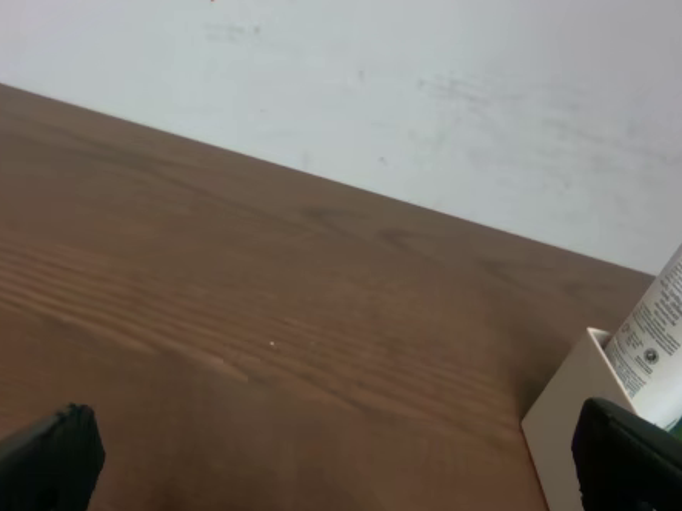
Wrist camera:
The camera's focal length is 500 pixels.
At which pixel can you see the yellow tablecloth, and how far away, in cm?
I don't see any yellow tablecloth in this image.
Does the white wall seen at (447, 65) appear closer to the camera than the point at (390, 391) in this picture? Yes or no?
no
